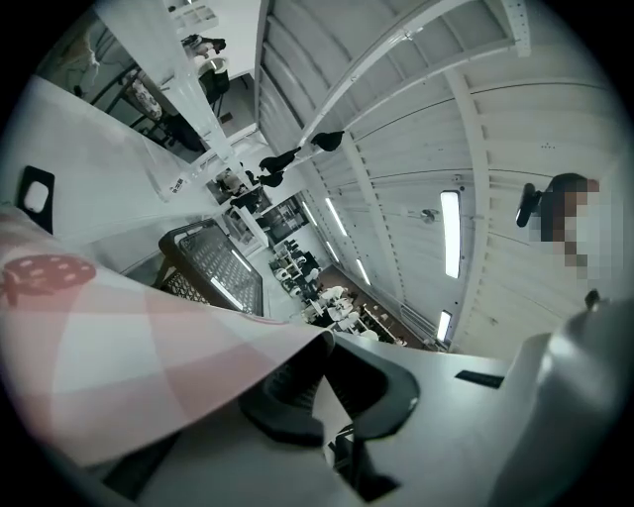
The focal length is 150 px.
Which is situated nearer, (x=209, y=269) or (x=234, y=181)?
(x=209, y=269)

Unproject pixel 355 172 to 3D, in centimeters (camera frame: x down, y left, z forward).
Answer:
(-141.9, -62.2, 233.3)

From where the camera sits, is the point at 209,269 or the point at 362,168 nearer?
the point at 209,269

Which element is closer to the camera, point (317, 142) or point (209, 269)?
point (209, 269)

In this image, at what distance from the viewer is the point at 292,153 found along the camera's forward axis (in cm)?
80.1

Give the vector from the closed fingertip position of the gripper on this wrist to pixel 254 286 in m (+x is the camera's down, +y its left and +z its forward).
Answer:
(0.155, 0.440, 0.837)

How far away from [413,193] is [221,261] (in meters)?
2.266

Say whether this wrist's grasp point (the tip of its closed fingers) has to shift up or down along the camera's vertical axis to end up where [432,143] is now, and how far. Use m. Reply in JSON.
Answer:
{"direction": "up", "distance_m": 1.234}

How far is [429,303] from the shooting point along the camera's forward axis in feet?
8.954

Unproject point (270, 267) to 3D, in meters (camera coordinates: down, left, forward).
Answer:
(0.346, 1.343, 4.097)

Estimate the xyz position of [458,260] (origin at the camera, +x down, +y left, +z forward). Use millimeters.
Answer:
(60, -1578, 1337)

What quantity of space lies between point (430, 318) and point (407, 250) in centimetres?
190.3

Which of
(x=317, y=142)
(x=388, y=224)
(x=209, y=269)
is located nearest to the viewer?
(x=209, y=269)

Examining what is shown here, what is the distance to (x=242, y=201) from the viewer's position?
1.395 meters

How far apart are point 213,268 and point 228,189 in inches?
128.62

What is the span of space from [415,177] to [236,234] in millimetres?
2574

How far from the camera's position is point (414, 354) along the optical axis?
7.1 cm

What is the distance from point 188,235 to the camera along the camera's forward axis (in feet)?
1.828

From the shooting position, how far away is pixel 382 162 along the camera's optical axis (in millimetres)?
1870

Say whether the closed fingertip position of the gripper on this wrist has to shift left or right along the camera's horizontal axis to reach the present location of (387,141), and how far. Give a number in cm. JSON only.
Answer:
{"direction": "right", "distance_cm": 88.3}

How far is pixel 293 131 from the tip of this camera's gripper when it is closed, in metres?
1.035

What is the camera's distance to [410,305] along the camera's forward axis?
3.300m

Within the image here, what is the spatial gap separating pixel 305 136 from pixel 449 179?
5.211 ft

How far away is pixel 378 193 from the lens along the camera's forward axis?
2.334m

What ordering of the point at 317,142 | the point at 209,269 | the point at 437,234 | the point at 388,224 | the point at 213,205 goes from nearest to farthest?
the point at 209,269
the point at 317,142
the point at 213,205
the point at 437,234
the point at 388,224

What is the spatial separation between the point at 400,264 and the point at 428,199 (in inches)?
64.36

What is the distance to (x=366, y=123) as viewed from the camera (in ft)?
5.249
